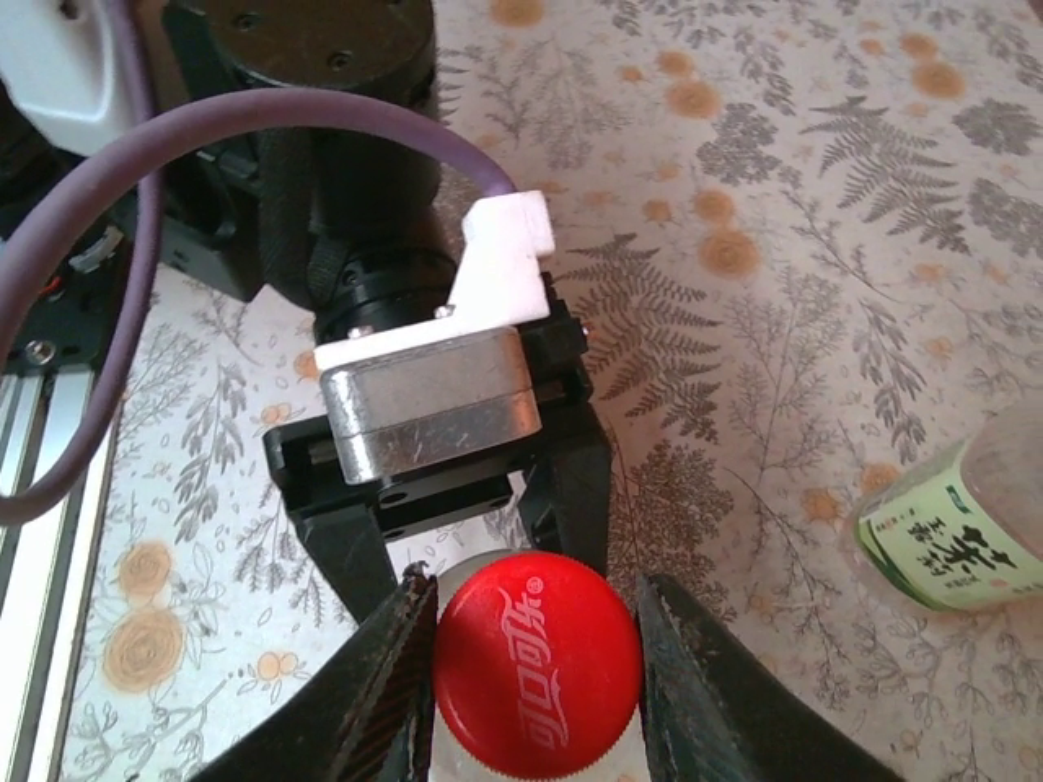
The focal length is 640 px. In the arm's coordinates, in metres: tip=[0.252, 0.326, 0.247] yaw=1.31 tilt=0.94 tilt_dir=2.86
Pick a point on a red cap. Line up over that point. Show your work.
Red cap: at (538, 644)
Spot straight below the gripper: (537, 609)
Gap right in the image ≈ 0.001 m
Gap up in the image ≈ -0.006 m
Image right, in the arm's axes = (cos(yaw), sin(yaw)) = (cos(1.31), sin(1.31)) = (0.258, 0.966)
Image up, in the arm's axes = (-sin(yaw), cos(yaw)) = (-0.966, 0.258)
Move = gap right × image right + gap up × image up = 0.001 × (0.258, 0.966) + (-0.006) × (-0.966, 0.258) = (0.006, -0.001) m
Target = tip + move = (0.252, 0.326) + (0.006, -0.001) = (0.258, 0.325) m
Distance to move = √(0.006² + (-0.001)²) = 0.006 m
Lined up before moving (within 0.02 m)? 0.006 < 0.02, so yes
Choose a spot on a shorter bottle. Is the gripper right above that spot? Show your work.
Shorter bottle: at (950, 536)
Spot straight below the gripper: (537, 609)
Gap right in the image ≈ 0.170 m
Gap up in the image ≈ 0.046 m
Image right, in the arm's axes = (cos(yaw), sin(yaw)) = (cos(1.31), sin(1.31)) = (0.258, 0.966)
Image up, in the arm's axes = (-sin(yaw), cos(yaw)) = (-0.966, 0.258)
Move = gap right × image right + gap up × image up = 0.170 × (0.258, 0.966) + 0.046 × (-0.966, 0.258) = (-0.001, 0.176) m
Target = tip + move = (0.252, 0.326) + (-0.001, 0.176) = (0.251, 0.502) m
Distance to move = √((-0.001)² + 0.176²) = 0.176 m
Lined up (within 0.02 m)? 0.176 ≥ 0.02, so no
